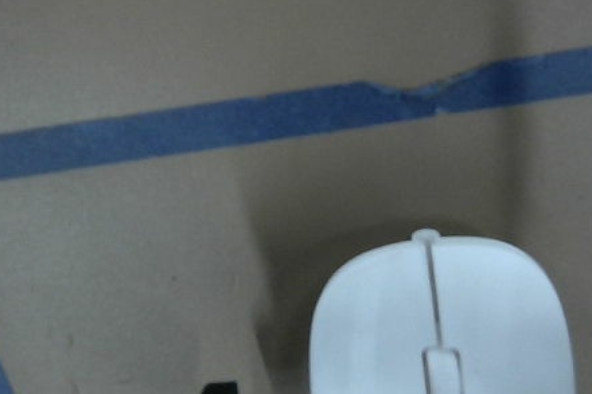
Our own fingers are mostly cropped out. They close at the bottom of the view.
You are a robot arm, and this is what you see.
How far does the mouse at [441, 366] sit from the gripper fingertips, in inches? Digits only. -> 1.3
